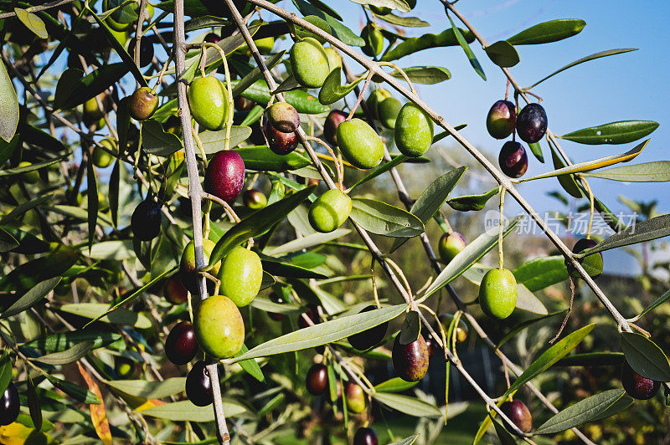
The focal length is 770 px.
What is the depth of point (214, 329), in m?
0.255
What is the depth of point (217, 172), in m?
0.300
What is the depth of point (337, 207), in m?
0.316
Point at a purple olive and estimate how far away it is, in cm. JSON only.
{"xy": [225, 175], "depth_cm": 30.0}
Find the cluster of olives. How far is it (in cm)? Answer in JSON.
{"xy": [523, 129], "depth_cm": 43.3}
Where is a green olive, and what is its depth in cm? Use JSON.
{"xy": [240, 276], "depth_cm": 27.0}
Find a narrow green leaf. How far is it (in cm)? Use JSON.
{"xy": [322, 333], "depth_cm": 28.6}
